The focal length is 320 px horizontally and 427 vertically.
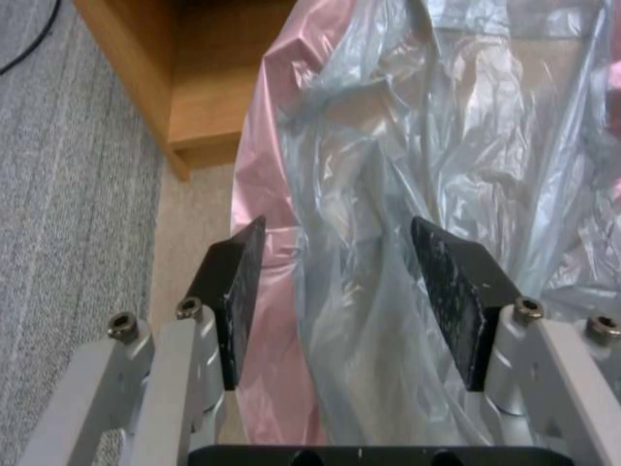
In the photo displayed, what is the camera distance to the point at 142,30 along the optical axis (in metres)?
0.375

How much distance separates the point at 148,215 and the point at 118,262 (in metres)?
0.064

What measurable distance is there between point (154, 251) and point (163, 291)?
50 mm

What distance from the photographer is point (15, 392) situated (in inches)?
15.78

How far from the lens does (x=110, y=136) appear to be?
519 millimetres

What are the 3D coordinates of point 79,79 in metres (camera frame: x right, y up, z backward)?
(-0.415, 0.206, -0.564)

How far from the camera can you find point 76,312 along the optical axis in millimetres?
424

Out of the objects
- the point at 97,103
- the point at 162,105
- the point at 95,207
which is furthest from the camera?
the point at 97,103

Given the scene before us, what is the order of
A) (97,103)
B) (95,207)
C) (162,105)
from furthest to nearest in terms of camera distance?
(97,103) → (95,207) → (162,105)

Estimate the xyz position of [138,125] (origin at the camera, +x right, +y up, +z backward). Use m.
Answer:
(-0.287, 0.133, -0.523)

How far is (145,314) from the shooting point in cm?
42.2

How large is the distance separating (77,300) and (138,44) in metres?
0.271

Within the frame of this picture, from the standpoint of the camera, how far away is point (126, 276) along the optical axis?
441 millimetres

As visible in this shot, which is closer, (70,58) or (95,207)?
(95,207)

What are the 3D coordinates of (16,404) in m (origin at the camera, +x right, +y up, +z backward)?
(-0.372, -0.164, -0.397)

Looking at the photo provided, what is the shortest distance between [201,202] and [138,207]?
0.097 m

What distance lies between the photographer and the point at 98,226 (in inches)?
18.32

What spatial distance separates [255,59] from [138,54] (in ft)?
0.506

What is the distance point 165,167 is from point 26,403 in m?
0.290

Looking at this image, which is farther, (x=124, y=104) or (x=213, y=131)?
(x=124, y=104)

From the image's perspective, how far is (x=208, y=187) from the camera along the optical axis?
0.475 metres

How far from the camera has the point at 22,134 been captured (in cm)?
52.6

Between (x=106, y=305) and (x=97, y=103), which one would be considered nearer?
(x=106, y=305)
